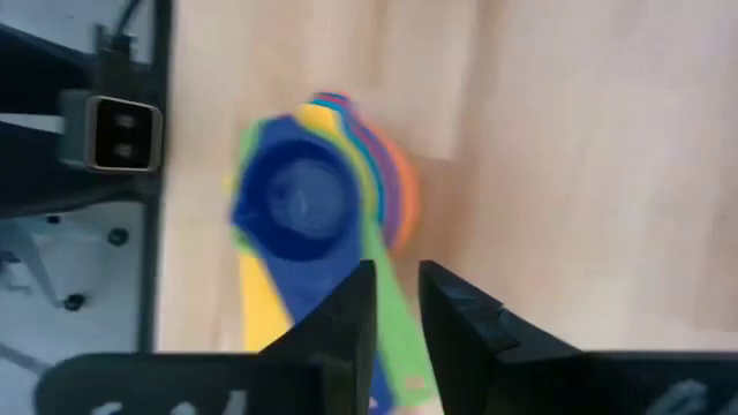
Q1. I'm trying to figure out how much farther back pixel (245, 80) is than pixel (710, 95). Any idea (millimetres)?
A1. 75mm

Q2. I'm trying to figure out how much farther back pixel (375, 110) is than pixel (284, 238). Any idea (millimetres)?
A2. 49mm

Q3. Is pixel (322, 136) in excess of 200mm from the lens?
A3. No

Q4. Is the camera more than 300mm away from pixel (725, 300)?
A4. No

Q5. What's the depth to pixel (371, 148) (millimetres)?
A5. 151mm

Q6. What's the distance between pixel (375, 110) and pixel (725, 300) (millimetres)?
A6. 190mm

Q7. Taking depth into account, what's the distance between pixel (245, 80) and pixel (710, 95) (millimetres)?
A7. 242mm

